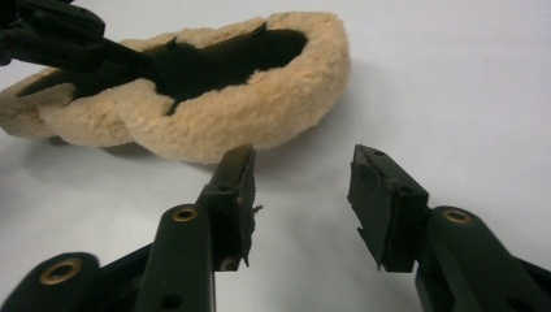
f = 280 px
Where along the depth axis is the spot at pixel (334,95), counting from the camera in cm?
14.7 centimetres.
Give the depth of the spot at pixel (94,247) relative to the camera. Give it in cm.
17.1 centimetres.
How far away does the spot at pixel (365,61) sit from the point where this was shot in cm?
21.2 centimetres.
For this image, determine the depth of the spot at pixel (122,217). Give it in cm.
17.9 centimetres.
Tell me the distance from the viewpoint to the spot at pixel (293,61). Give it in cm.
14.1 centimetres.
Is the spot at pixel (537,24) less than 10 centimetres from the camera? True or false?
False.
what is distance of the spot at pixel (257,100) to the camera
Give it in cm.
13.0 centimetres.
